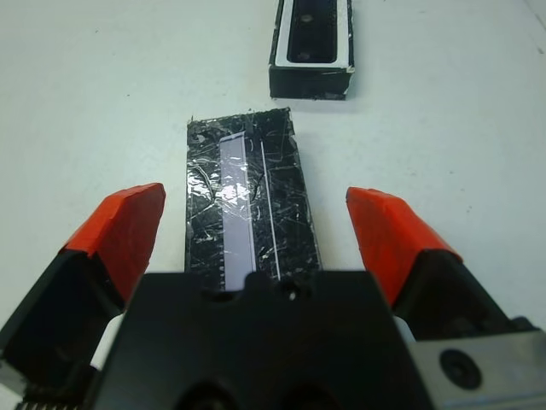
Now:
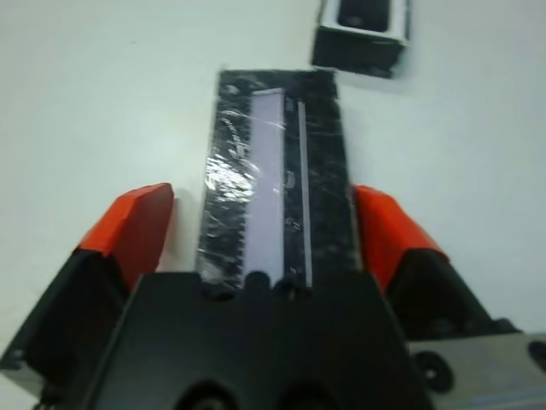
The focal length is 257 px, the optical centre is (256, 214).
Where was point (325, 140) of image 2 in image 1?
[285, 173]
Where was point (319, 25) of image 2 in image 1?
[273, 65]
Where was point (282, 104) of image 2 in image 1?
[245, 146]
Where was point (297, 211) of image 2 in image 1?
[265, 240]
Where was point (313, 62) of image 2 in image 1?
[271, 96]
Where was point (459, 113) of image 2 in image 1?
[409, 122]
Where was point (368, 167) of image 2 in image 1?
[330, 185]
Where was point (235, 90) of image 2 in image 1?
[205, 139]
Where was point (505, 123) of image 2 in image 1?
[453, 125]
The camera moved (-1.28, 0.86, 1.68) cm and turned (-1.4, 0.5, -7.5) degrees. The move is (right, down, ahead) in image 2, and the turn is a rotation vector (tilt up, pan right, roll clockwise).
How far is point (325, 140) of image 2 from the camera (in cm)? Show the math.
Match in image 1: (285, 173)
Lens distortion: small
With the camera's turn undone = (285, 173) rotated by (1.4, -0.5, 7.5) degrees = (288, 171)
Shift in x = 288 - 325 = -37 px
Pixels from centre = 288 - 256 = 32 px
Depth = (focal length * move right - pixels from centre * move ahead) / shift = (257 * (-1.28) - 32 * 1.68) / (-37) = (-328.96 - 53.76) / (-37) = -382.72 / (-37) = 10.3 cm
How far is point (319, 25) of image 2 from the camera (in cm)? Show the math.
Match in image 1: (273, 65)
Lens distortion: small
With the camera's turn undone = (273, 65) rotated by (1.4, -0.5, 7.5) degrees = (291, 60)
Shift in y = 60 - 25 = 35 px
Pixels from centre = 60 - 214 = -154 px
Depth = (focal length * move down - pixels from centre * move ahead) / shift = (257 * 0.86 - (-154) * 1.68) / 35 = (221.02 - (-258.72)) / 35 = 479.74 / 35 = 13.7 cm
